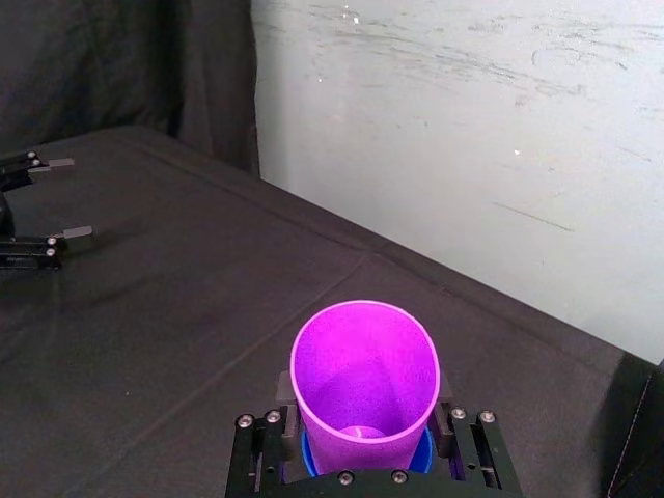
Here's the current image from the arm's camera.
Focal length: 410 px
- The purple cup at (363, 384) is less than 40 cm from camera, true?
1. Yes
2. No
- 1.
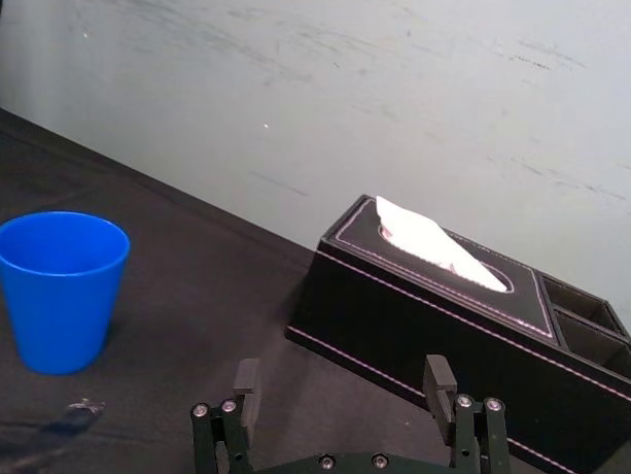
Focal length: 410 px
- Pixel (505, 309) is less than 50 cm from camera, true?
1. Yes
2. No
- 1.
